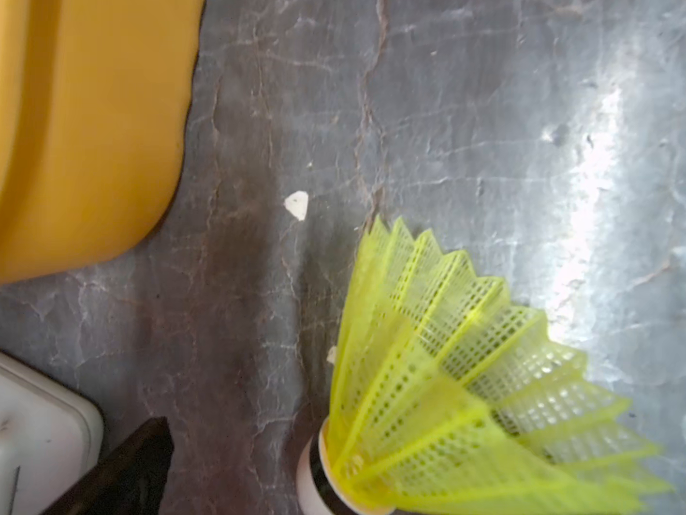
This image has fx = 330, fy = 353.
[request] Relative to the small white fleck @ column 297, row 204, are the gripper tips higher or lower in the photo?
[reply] lower
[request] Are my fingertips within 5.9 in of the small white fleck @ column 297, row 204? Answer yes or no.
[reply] yes
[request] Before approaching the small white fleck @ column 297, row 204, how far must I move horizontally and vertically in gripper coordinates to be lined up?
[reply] left 0.4 in, up 2.0 in
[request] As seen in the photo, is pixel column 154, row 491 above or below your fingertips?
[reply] below
